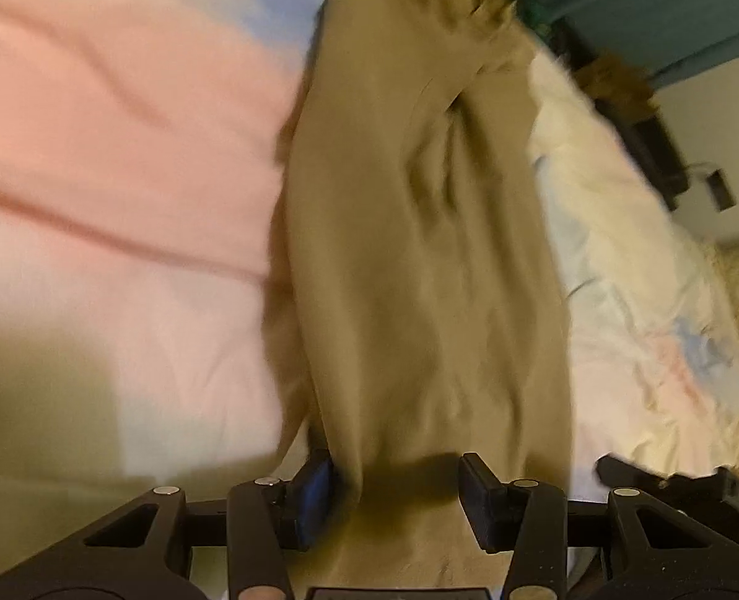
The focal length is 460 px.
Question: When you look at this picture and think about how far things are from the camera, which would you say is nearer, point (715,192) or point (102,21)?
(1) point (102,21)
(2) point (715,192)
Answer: 1

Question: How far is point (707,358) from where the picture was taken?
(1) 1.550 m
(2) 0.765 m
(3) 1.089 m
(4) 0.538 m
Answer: 2

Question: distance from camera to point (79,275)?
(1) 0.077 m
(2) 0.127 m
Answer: 2

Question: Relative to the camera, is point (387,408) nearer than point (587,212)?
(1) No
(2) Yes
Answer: 2

